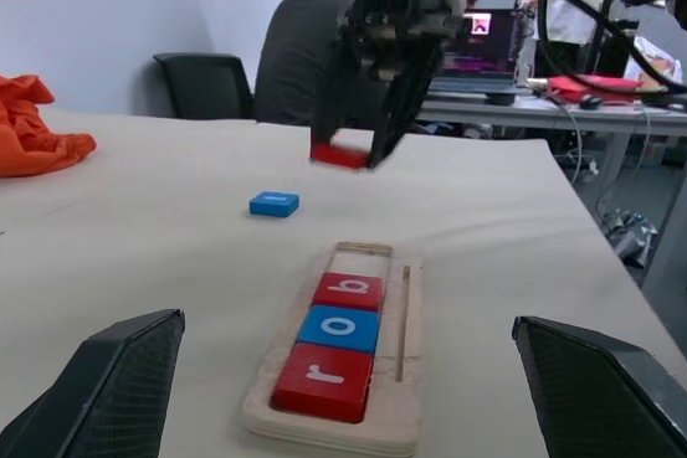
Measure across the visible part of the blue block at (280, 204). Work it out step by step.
Real span ~ 3.4 cm
Edge pixels: (250, 201), (298, 206)
Span in pixels = sqrt((298 - 250)**2 + (206 - 201)**2) = 48 px
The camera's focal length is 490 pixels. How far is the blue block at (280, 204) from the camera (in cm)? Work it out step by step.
Distance = focal length * real span / span in pixels = 490 * 3.4 / 48 = 34.7 cm
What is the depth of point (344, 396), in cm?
16.4
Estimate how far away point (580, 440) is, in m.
0.077
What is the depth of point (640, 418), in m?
0.065
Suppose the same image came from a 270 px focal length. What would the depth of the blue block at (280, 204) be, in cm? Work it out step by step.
Distance = focal length * real span / span in pixels = 270 * 3.4 / 48 = 19.1 cm
